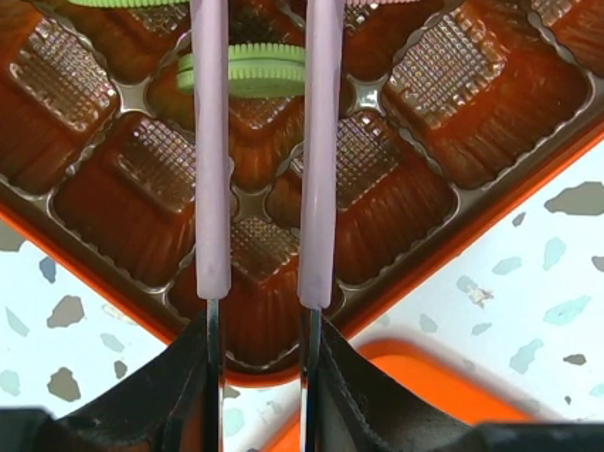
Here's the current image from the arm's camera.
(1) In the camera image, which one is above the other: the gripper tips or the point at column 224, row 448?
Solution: the gripper tips
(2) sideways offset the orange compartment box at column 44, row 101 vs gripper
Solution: 7.4 centimetres left
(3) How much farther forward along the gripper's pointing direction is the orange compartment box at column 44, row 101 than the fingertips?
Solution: 7.7 centimetres
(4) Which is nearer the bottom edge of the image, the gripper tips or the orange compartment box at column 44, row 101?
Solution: the gripper tips
